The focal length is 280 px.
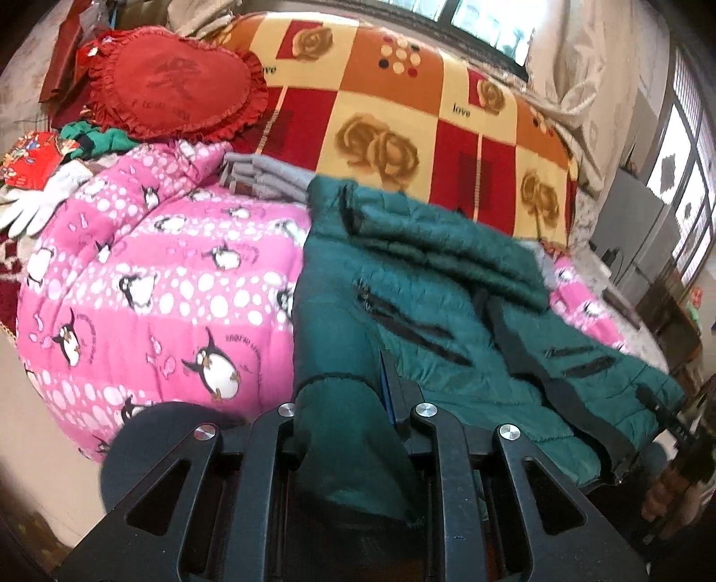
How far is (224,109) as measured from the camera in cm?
45.9

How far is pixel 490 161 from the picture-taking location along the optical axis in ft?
2.073

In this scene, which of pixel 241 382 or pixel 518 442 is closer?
pixel 518 442

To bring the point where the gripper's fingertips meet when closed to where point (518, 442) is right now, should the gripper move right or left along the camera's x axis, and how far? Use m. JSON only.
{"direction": "right", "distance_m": 0.048}

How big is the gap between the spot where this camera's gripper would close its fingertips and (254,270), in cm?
19.5

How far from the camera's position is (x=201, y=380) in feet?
0.633

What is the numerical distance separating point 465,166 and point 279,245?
556mm

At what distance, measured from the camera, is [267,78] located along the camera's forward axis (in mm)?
515

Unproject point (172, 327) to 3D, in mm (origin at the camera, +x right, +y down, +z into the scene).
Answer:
(-166, 31, 210)

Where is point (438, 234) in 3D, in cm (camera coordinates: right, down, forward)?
(10.5, -7.4, 32.9)

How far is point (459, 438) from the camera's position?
6.5cm

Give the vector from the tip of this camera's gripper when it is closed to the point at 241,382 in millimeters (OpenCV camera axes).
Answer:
(-91, 37, 71)

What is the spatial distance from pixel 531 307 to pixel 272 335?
0.365 m

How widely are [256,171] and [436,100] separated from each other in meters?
0.501

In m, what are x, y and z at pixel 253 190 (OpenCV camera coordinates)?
(-0.193, -0.197, 0.477)

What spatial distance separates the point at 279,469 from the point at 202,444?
0.024 metres

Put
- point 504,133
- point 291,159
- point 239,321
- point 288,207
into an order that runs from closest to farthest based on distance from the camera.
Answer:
point 239,321 < point 288,207 < point 291,159 < point 504,133

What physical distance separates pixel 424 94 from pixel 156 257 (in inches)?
27.55

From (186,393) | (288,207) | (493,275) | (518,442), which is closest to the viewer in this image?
(518,442)

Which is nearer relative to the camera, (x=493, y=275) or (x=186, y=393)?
(x=186, y=393)

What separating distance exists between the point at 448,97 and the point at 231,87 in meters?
0.553

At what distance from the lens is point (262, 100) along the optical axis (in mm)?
534

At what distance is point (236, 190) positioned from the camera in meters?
0.474

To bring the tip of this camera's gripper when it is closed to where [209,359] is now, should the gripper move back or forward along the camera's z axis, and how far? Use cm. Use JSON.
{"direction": "forward", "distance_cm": 7.4}

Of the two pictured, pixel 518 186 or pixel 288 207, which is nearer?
pixel 288 207

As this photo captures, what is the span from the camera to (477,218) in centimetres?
65.6

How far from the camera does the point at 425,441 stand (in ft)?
0.238
